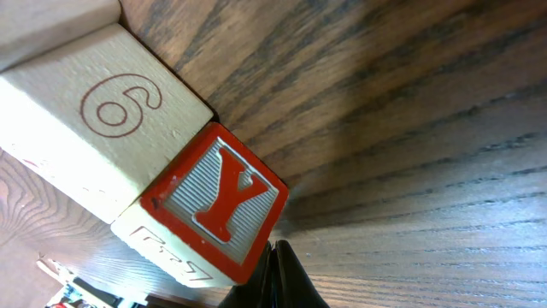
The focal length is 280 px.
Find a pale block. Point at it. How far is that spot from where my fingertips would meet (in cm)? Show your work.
Where the fingertips would meet: pixel (270, 254), depth ≈ 9.5 cm
Pale block: pixel (101, 115), depth ≈ 5.6 cm
Forward = object depth - fingertip depth = 5.6 - 9.5 = -3.9 cm
Right of the fingertips ≈ -3.4 cm
Down from the fingertips ≈ -4.2 cm
Distance = √(forward² + right² + down²) = √((-3.9)² + (-3.4)² + (-4.2)²) = 6.7 cm
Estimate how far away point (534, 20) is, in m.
0.04
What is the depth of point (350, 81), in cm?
5.1
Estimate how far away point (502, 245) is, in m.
0.06
